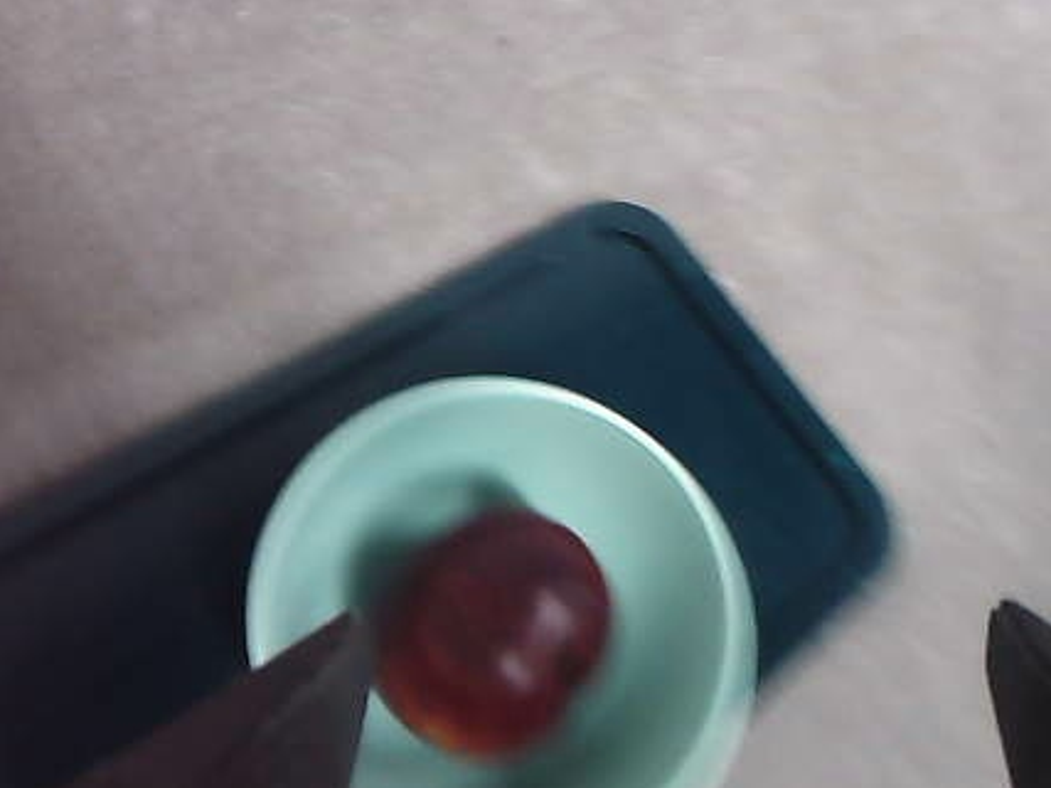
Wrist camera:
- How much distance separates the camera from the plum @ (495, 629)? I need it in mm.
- 286 millimeters
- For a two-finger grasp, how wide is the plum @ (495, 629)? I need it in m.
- 0.058 meters
